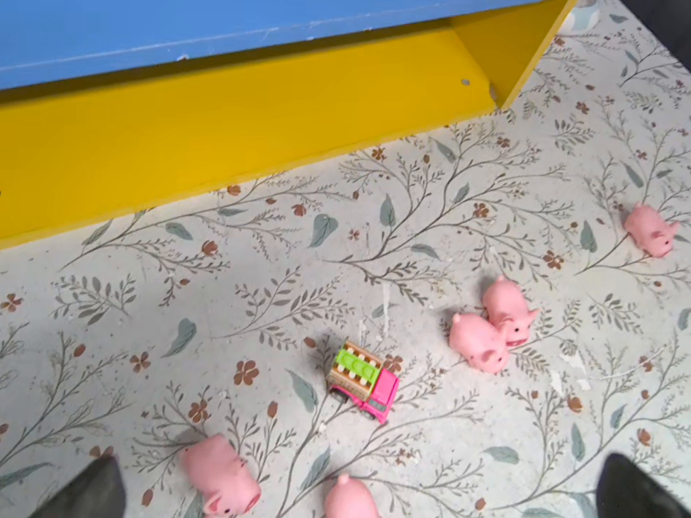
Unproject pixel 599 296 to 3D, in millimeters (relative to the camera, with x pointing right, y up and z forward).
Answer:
(224, -29, 418)

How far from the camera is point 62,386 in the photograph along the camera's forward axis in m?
0.311

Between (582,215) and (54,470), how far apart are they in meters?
0.455

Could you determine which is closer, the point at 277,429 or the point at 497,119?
the point at 277,429

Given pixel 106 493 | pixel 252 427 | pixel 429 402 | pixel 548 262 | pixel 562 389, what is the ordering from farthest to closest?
pixel 548 262, pixel 562 389, pixel 429 402, pixel 252 427, pixel 106 493

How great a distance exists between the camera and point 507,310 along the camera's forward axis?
0.366 meters

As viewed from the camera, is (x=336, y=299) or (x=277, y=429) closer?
(x=277, y=429)

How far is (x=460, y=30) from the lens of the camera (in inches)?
20.07

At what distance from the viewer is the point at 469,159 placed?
0.457m

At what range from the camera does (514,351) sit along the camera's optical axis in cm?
37.9

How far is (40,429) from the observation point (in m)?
0.300

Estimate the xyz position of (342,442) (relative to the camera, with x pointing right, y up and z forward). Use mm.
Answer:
(-1, -112, 329)

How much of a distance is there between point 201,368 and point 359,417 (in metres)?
0.111

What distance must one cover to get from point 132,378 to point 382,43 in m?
0.371

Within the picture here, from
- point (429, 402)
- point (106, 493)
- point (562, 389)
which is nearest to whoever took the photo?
point (106, 493)

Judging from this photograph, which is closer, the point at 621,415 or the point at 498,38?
the point at 621,415

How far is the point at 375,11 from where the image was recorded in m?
0.303

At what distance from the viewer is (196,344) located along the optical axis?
33.6 centimetres

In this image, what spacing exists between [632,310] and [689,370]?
0.197ft

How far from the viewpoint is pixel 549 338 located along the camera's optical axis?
390 millimetres

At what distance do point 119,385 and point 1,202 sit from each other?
0.150 metres

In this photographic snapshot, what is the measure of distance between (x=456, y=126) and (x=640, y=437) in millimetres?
294

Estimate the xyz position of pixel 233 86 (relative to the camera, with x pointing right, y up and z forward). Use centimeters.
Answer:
(-10.0, 14.7, 42.2)
